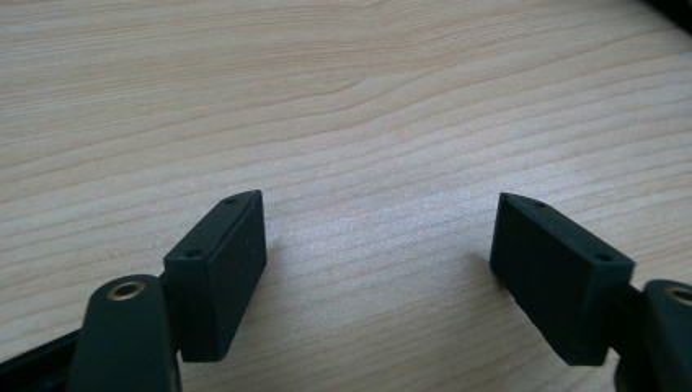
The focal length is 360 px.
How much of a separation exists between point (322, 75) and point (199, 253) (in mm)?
103

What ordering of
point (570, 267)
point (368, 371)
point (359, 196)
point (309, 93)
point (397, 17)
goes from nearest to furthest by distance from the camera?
point (570, 267), point (368, 371), point (359, 196), point (309, 93), point (397, 17)

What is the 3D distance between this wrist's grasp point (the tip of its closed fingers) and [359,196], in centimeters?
1.1

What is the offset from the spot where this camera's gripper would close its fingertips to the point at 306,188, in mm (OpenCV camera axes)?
(-23, -10, 8)

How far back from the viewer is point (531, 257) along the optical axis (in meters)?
0.079

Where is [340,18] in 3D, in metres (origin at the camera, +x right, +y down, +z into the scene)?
(-0.003, -0.083, 0.164)

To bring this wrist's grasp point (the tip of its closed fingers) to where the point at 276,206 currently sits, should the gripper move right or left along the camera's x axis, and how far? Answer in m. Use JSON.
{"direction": "left", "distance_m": 0.033}

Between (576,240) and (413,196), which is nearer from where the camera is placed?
(576,240)

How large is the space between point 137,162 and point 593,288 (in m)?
0.137

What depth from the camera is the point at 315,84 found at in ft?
0.474

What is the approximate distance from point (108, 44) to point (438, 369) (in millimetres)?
183

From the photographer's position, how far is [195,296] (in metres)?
0.064

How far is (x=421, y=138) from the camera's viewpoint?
132 mm

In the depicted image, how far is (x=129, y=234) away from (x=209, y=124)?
48mm

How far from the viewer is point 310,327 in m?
0.101

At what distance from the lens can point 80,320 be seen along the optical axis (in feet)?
0.330

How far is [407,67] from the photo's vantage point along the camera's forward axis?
0.491 feet

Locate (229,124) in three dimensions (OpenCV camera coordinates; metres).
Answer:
(-0.044, -0.027, 0.134)

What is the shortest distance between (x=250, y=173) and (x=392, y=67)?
7.5 cm

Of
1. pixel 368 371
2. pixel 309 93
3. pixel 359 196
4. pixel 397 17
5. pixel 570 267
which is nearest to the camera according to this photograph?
pixel 570 267

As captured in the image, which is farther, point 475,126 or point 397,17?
point 397,17

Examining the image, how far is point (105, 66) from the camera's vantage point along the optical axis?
0.487 feet

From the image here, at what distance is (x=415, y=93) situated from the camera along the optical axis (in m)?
0.143

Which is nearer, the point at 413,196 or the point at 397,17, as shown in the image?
the point at 413,196

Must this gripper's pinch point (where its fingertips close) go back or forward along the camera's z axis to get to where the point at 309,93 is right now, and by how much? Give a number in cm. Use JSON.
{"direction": "forward", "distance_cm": 2.8}

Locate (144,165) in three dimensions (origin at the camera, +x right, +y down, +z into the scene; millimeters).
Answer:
(-71, -11, 125)
